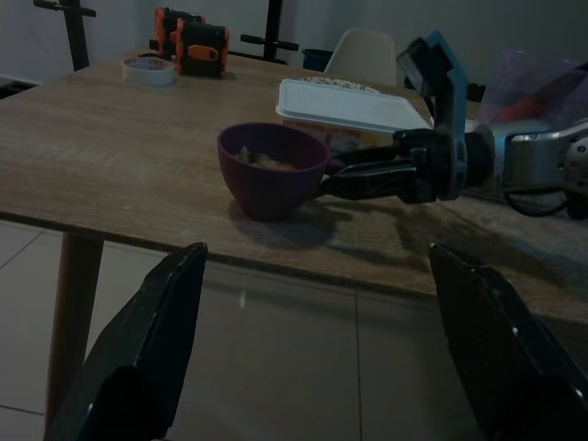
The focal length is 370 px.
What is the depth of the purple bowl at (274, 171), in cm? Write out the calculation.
True size: about 8.2 cm
Endpoints: (221, 171), (323, 171)
Size in pixels = 323 - 221 = 102 px
Distance = focal length * true size / size in pixels = 370 * 8.2 / 102 = 29.7 cm
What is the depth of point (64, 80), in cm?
51.7
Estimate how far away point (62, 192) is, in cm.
31.1
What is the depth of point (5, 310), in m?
0.897
